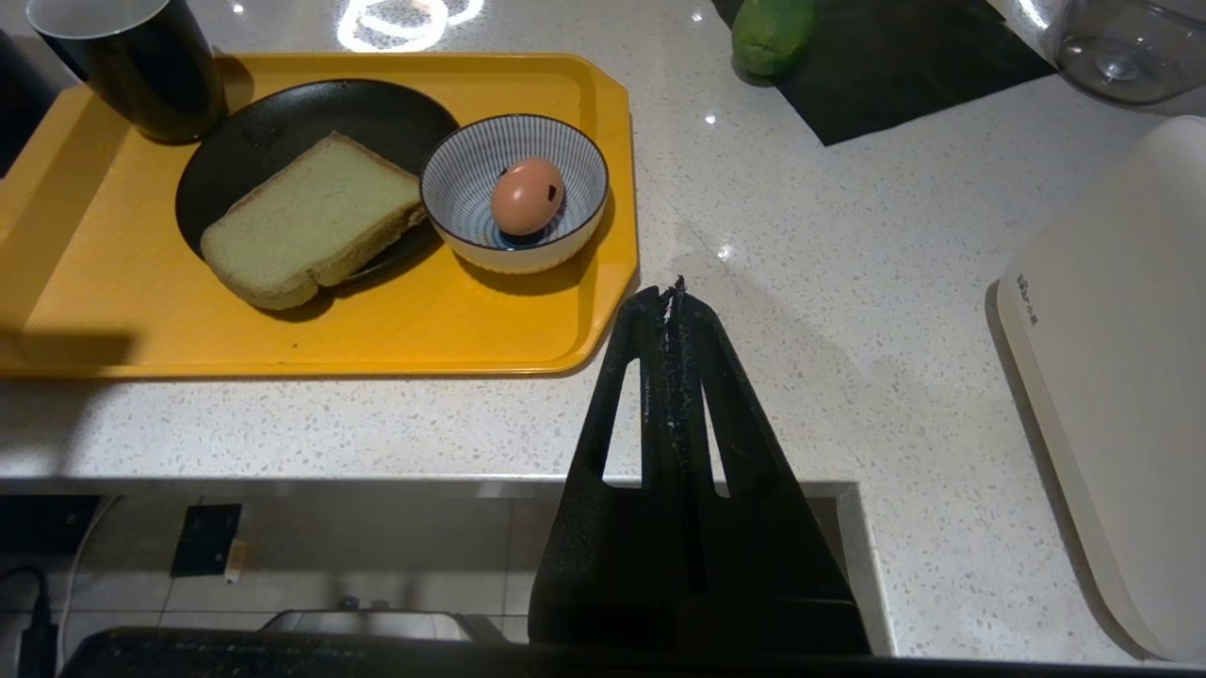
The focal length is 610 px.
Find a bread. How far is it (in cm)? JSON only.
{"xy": [333, 208], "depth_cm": 40.0}
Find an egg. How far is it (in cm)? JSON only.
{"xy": [529, 189], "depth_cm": 38.0}
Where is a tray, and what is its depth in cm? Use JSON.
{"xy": [119, 309], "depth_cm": 39.2}
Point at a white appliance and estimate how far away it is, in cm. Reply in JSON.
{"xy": [1103, 283], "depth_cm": 31.2}
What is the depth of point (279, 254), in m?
0.374
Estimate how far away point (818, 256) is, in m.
0.411
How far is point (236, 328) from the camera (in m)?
0.385
